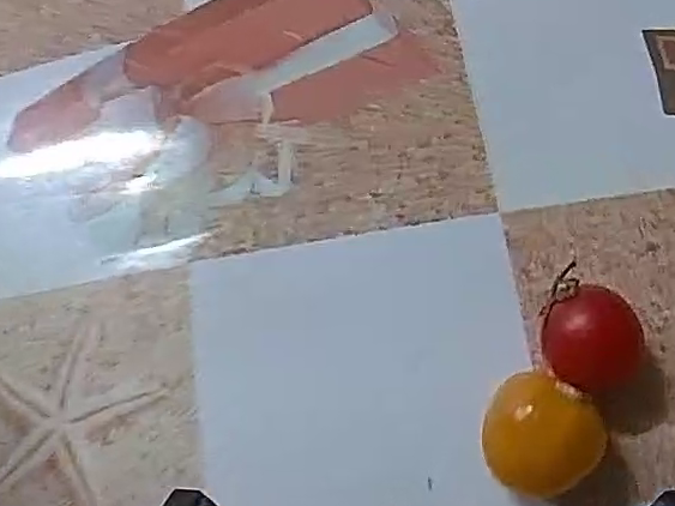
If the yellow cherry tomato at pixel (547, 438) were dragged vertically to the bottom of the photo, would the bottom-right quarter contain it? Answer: yes
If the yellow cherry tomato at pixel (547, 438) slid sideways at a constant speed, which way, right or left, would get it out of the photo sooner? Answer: right
